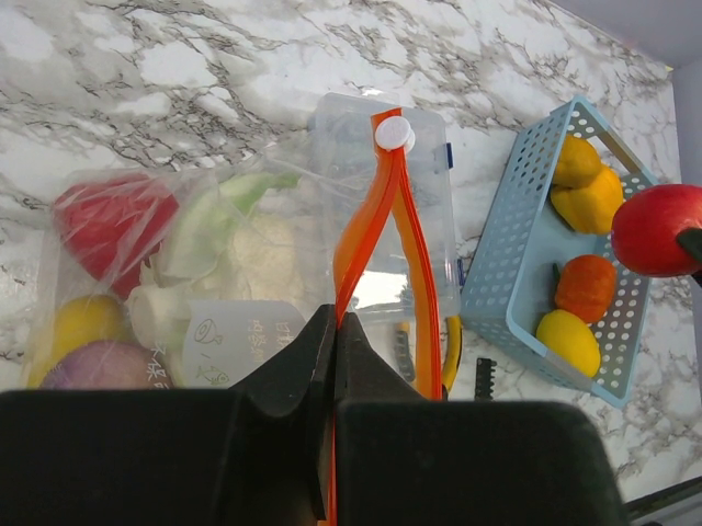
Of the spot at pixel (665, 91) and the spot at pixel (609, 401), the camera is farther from the spot at pixel (665, 91).
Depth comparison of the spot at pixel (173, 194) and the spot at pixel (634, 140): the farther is the spot at pixel (634, 140).
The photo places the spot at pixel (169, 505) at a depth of 29 mm.
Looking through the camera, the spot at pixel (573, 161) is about 480 mm away.
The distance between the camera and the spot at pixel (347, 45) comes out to 432 mm.
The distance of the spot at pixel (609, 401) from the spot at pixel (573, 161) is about 265 mm.
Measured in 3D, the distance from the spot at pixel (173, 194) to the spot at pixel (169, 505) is 337 mm.
